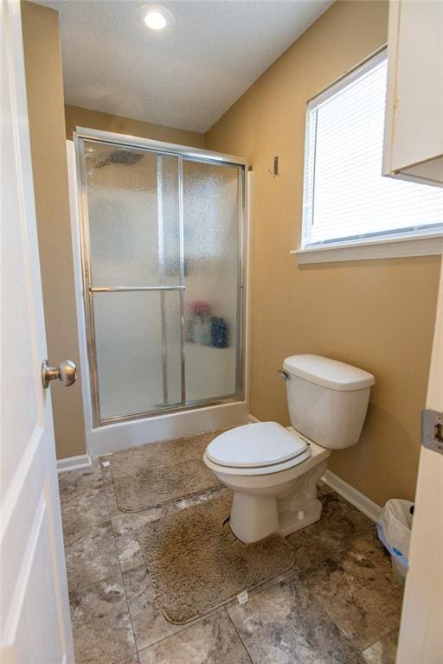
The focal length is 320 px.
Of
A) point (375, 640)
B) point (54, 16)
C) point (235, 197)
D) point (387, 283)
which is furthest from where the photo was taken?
point (235, 197)

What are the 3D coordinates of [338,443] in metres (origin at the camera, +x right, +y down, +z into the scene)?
(0.52, 0.49, 1.42)

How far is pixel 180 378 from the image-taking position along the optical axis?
2398 millimetres

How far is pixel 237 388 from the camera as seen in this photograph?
2582mm

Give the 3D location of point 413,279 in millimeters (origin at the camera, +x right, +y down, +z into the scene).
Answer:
(759, -207, 1274)

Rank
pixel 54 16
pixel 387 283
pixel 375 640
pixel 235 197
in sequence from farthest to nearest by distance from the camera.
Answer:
pixel 235 197 > pixel 54 16 > pixel 387 283 > pixel 375 640

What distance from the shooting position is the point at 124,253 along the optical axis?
210 cm

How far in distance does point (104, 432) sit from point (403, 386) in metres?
1.76

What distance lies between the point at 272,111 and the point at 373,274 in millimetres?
1307

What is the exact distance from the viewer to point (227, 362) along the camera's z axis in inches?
100

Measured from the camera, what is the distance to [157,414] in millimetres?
2312

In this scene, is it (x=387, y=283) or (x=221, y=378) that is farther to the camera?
(x=221, y=378)

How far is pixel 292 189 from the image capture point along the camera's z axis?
1.90m

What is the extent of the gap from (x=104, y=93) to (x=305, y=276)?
1972 millimetres

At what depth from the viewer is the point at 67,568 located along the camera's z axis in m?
1.28

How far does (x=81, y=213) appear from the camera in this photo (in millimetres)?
1919

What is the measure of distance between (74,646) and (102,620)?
98 mm

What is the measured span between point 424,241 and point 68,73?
2368mm

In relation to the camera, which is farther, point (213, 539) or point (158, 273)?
point (158, 273)

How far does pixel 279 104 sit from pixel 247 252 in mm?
919

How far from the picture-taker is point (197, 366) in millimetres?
2471

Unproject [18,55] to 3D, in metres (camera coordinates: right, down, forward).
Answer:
(-0.40, -0.55, 0.64)

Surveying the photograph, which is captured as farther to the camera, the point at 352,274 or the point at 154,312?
the point at 154,312
